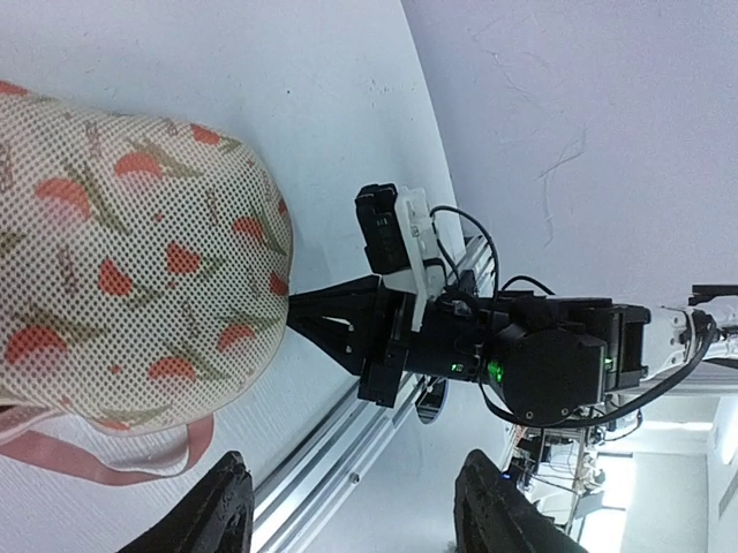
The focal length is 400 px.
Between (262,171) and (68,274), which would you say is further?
(262,171)

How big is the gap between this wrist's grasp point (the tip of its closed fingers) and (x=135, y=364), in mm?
137

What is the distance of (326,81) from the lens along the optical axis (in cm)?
37.5

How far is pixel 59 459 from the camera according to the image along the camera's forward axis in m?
0.171

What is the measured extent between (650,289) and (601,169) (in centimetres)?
22.6

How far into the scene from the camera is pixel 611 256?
22.12 inches

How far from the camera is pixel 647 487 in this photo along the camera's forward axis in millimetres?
3323

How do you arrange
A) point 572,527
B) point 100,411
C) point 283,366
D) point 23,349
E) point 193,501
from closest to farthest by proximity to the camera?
point 193,501
point 23,349
point 100,411
point 283,366
point 572,527

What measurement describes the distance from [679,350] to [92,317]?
0.396m

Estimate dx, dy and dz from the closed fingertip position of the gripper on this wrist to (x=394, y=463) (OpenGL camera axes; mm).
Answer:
(44, -183, -348)

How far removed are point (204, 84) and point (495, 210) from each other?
50.9 centimetres

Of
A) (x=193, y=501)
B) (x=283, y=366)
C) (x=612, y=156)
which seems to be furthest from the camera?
(x=612, y=156)

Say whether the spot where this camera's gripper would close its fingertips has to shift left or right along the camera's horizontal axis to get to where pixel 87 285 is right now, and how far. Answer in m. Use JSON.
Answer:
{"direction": "left", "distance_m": 0.127}

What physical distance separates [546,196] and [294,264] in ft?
1.461

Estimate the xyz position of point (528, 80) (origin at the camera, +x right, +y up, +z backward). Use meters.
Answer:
(0.255, 0.288, -0.510)

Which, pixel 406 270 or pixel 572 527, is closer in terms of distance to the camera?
pixel 406 270

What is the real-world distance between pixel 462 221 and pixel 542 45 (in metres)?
0.322

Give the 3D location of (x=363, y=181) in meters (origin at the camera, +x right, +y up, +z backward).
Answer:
(0.005, 0.097, -0.423)

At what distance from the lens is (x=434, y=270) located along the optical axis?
24.5 cm

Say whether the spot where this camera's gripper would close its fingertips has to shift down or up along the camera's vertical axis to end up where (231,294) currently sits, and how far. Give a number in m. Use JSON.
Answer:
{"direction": "up", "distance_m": 0.039}

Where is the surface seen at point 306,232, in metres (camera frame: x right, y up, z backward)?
(-0.048, 0.035, -0.351)

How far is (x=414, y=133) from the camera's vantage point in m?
0.521

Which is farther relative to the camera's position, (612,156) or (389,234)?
(612,156)

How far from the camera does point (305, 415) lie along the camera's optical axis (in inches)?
13.56

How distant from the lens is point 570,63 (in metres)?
0.467

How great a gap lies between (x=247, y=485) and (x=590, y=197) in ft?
2.042

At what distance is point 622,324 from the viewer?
23.3 cm
